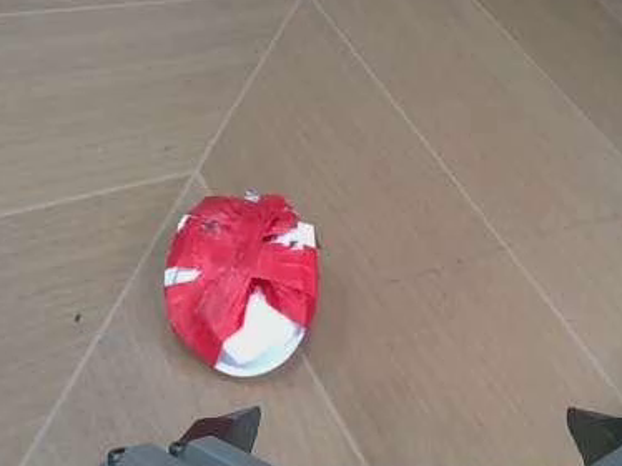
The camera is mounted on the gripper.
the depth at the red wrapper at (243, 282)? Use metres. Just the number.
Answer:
0.28
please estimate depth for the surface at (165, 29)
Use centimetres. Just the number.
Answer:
42
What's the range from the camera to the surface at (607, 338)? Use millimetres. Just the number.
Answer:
338
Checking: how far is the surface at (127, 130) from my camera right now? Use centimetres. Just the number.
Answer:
36
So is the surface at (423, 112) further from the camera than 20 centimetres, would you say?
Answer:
Yes
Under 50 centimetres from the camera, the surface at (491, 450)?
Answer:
Yes
